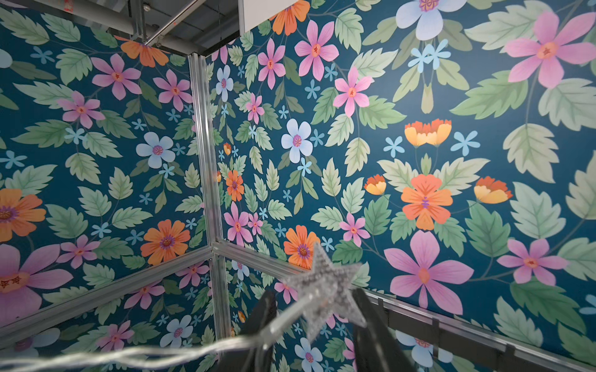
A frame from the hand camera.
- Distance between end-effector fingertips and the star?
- 1.7cm
